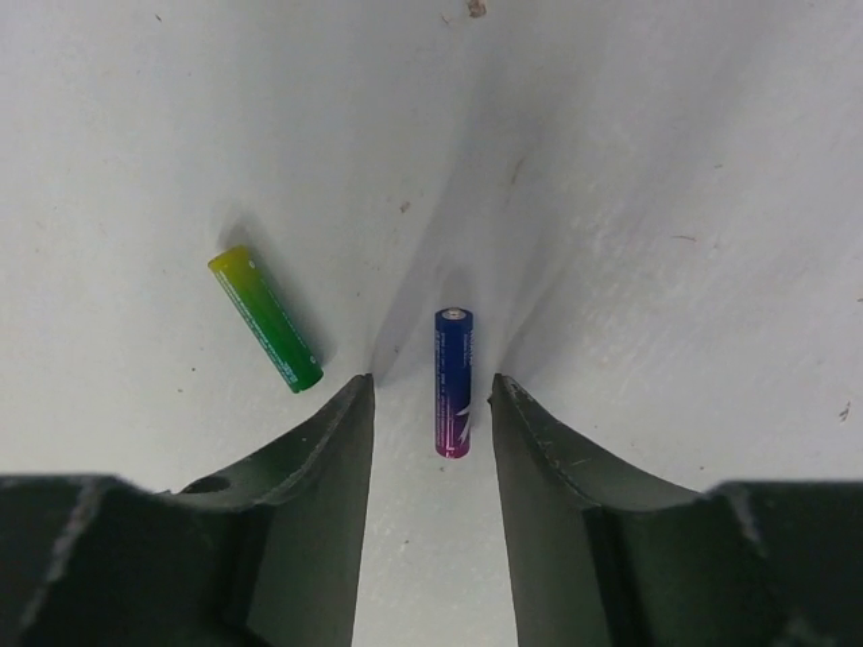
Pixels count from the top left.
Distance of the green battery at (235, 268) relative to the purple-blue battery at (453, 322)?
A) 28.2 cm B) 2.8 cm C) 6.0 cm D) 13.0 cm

C) 6.0 cm

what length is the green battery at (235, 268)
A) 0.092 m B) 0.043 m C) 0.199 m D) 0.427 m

B) 0.043 m

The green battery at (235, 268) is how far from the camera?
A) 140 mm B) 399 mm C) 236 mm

A) 140 mm

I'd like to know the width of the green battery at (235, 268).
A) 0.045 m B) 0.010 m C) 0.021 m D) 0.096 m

B) 0.010 m

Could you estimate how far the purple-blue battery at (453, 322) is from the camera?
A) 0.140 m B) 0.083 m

A) 0.140 m

